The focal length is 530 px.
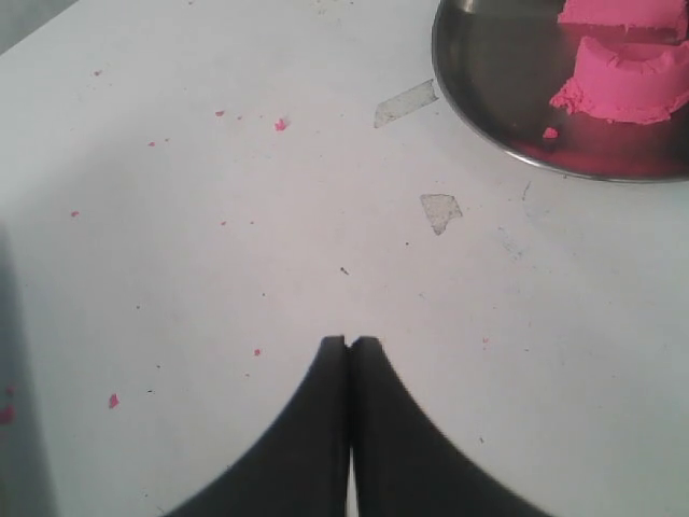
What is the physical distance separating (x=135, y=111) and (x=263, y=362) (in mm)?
269

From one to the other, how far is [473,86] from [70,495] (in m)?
0.369

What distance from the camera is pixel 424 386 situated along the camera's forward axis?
296mm

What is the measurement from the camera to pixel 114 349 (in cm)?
36.1

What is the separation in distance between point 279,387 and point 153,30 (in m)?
0.378

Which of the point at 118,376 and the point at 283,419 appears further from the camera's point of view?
the point at 118,376

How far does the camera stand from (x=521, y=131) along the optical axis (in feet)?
1.144

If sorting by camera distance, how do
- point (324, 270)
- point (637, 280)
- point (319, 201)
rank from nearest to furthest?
point (637, 280) < point (324, 270) < point (319, 201)

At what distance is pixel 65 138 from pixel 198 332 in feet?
0.814

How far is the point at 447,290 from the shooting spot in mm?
318

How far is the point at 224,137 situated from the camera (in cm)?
42.6

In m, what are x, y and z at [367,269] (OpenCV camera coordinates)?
(0.016, 0.023, 0.338)

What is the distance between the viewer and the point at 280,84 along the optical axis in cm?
43.7

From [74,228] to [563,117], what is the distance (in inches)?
14.54

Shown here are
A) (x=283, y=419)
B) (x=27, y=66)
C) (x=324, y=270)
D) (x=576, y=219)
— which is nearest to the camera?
(x=283, y=419)

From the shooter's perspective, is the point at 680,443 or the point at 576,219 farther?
the point at 576,219

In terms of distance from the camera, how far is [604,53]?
0.310 m

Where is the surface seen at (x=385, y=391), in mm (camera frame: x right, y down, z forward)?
(7, 27, 90)

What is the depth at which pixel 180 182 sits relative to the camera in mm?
416

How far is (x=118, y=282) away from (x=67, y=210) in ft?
0.313

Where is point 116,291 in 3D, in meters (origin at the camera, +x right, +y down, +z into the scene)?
(-0.162, 0.041, 0.383)

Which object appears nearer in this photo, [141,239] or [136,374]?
[136,374]

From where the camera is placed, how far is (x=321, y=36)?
45.2cm
